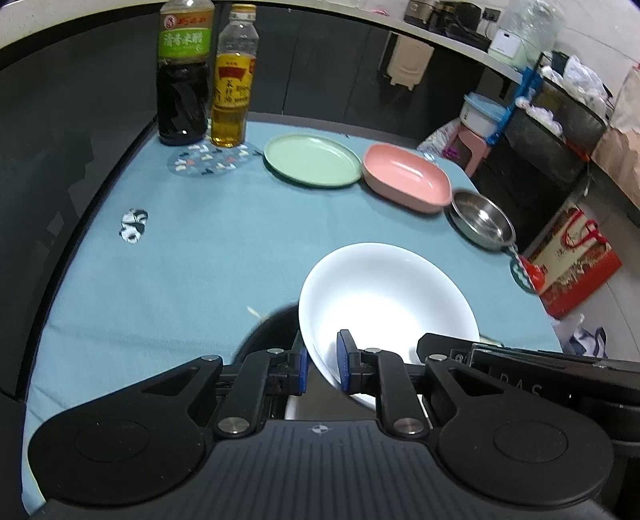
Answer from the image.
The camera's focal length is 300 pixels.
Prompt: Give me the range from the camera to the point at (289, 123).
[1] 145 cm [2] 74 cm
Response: [1] 145 cm

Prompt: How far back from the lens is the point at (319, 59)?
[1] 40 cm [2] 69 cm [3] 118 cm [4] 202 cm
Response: [3] 118 cm

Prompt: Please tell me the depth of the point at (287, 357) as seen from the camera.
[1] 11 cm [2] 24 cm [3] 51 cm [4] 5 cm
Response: [1] 11 cm

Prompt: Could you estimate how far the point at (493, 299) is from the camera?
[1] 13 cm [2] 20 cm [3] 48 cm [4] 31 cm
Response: [4] 31 cm

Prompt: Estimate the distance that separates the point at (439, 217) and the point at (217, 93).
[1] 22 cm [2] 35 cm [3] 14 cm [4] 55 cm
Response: [2] 35 cm

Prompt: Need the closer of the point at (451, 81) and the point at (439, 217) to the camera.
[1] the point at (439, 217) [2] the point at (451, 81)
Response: [1] the point at (439, 217)

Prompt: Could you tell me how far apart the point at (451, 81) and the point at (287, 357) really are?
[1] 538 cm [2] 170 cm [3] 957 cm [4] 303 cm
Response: [2] 170 cm

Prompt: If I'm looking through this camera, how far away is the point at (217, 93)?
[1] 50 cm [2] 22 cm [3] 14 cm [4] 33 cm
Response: [4] 33 cm

